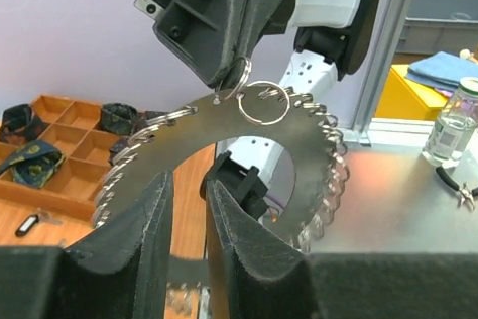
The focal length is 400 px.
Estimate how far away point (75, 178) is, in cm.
73.1
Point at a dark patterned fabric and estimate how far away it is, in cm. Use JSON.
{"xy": [22, 126], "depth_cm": 75.4}
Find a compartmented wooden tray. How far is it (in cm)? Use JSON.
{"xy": [72, 119], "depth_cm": 85.2}
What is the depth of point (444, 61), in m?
1.21
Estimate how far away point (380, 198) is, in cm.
69.3
